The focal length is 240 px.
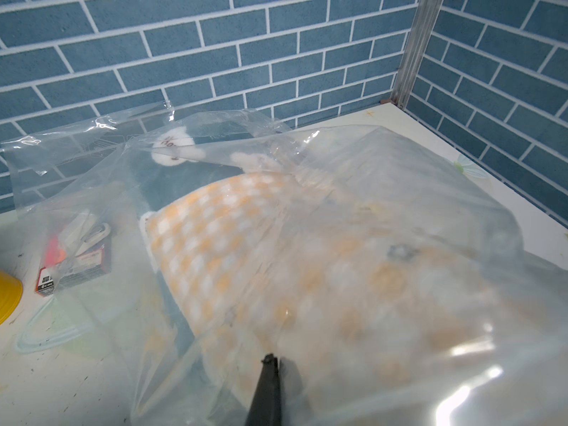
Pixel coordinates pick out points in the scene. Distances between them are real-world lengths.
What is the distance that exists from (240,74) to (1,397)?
0.564 metres

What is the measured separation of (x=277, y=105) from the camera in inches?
21.70

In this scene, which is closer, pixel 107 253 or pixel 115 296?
pixel 115 296

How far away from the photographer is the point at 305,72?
531 millimetres

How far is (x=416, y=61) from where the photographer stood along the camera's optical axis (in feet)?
1.934

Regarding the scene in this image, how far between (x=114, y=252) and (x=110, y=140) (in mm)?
214

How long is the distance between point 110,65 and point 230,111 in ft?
0.686

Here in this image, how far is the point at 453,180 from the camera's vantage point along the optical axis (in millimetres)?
396

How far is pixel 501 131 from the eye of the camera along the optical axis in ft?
1.568

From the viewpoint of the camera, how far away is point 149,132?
1.551 ft

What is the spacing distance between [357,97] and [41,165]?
686 mm

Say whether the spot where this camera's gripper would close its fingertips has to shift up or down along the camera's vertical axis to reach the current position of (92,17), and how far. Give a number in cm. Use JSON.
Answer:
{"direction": "up", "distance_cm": 31.4}

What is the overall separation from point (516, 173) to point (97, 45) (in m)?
0.753

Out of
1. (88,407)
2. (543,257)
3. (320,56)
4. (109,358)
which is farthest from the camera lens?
(320,56)

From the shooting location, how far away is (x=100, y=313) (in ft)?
1.022

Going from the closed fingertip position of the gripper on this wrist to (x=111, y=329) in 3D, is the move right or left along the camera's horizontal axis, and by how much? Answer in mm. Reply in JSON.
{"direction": "left", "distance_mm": 225}

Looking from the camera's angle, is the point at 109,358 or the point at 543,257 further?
the point at 543,257

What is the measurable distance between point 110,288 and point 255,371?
1.076ft

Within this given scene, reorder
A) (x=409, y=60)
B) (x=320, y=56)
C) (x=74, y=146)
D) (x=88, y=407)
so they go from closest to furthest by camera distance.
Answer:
(x=88, y=407) < (x=74, y=146) < (x=320, y=56) < (x=409, y=60)

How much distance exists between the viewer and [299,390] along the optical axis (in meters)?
0.089

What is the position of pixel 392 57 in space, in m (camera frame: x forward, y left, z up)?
(0.592, -0.257, 0.342)

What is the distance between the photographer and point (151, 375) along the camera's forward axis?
0.261 meters

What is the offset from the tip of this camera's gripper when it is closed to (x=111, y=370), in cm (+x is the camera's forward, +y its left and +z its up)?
(17.8, 20.5, -12.1)

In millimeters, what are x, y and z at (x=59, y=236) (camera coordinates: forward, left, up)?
(387, 376, -37)

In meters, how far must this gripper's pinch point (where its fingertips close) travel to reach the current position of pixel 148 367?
0.262

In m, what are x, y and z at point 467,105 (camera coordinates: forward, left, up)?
(0.522, -0.383, 0.208)

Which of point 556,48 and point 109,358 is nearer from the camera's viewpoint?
point 109,358
